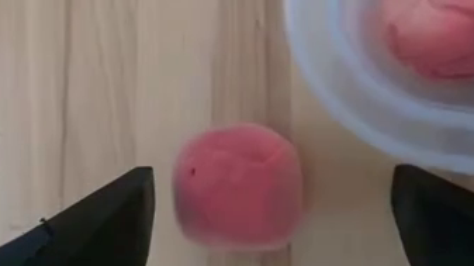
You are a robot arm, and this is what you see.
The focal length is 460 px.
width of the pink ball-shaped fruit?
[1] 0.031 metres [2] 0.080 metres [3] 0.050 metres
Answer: [1] 0.031 metres
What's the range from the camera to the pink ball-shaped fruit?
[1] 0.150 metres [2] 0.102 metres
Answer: [2] 0.102 metres
